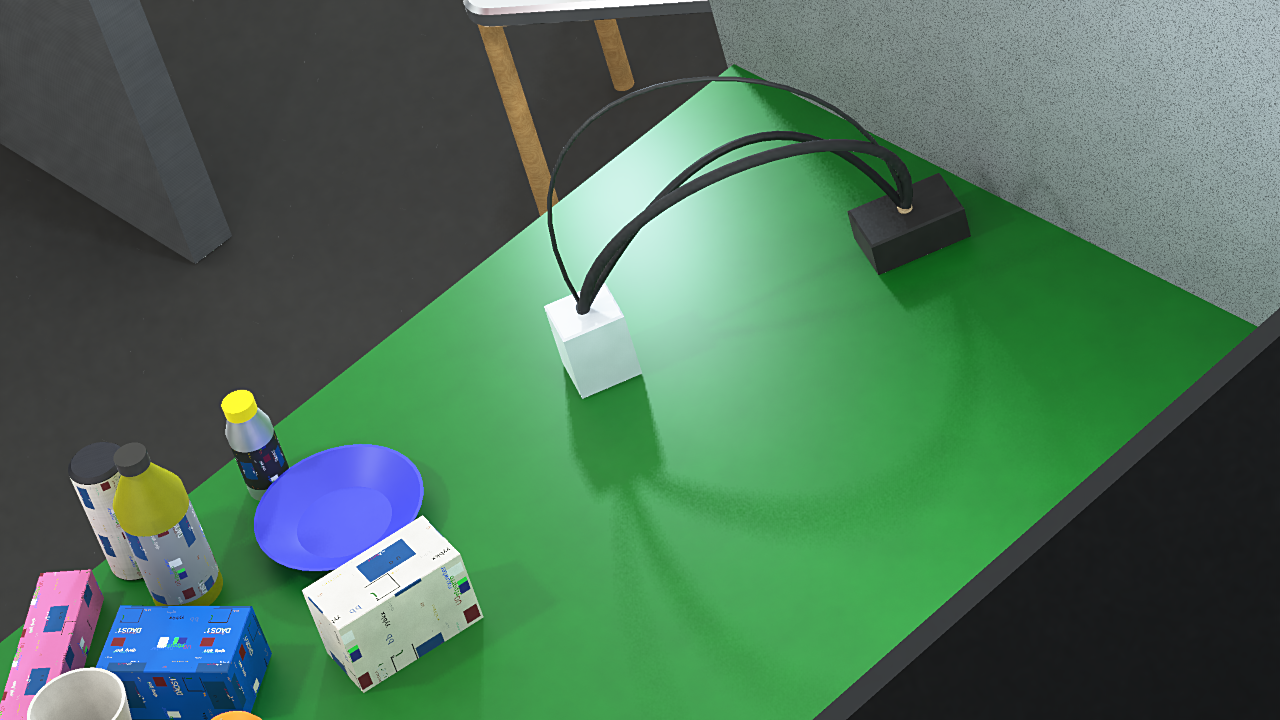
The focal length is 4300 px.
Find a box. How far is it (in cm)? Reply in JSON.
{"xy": [393, 603], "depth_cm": 371.8}
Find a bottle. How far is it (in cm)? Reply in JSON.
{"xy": [163, 532], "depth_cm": 380.7}
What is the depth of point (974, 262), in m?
3.98
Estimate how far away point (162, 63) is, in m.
5.55
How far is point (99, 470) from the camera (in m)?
3.84
